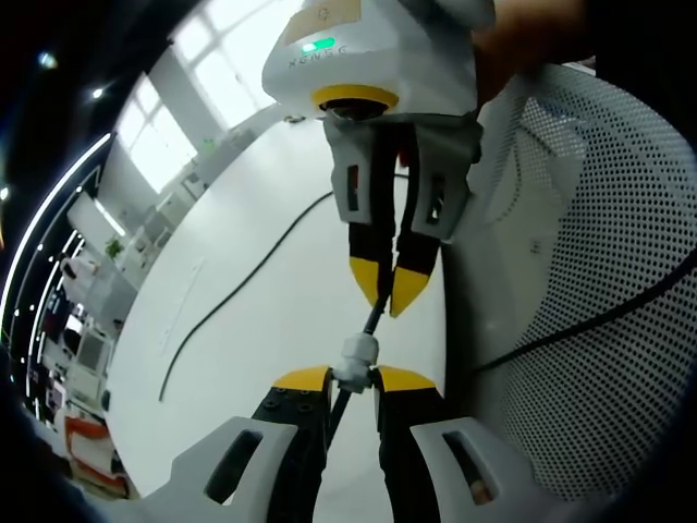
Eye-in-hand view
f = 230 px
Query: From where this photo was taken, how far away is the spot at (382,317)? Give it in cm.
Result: 25.3 centimetres.
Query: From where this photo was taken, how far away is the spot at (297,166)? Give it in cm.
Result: 65.5 centimetres.
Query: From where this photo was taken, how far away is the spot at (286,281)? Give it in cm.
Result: 35.1 centimetres.
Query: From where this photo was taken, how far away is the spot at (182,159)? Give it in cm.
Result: 230.6 centimetres.
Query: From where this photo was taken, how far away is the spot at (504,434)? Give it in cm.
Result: 12.6 centimetres.
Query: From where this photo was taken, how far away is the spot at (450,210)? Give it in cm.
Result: 10.1 centimetres.
